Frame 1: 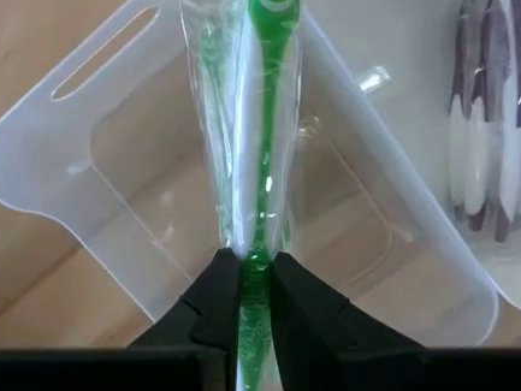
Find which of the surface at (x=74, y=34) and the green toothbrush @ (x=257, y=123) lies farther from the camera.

surface at (x=74, y=34)

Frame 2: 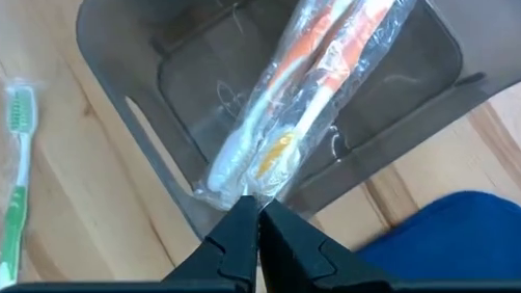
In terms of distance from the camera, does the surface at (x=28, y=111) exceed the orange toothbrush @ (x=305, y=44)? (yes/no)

Yes.

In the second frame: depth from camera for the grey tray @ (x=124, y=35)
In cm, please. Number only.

16.8

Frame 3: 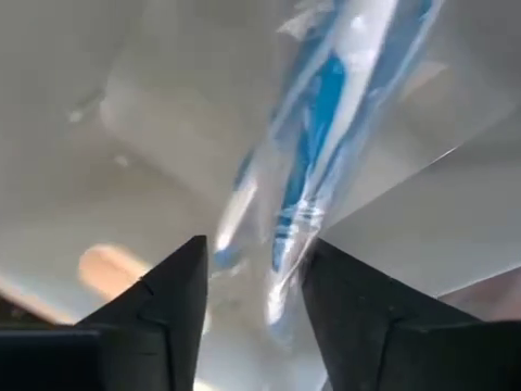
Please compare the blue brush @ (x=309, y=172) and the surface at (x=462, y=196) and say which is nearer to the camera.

blue brush @ (x=309, y=172)

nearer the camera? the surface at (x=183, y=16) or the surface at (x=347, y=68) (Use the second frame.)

surface at (x=347, y=68)

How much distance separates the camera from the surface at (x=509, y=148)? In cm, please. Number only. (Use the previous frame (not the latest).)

22.3

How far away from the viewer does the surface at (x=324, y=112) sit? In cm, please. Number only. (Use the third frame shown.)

8.8

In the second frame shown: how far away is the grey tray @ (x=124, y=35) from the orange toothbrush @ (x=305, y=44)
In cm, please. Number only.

9.1

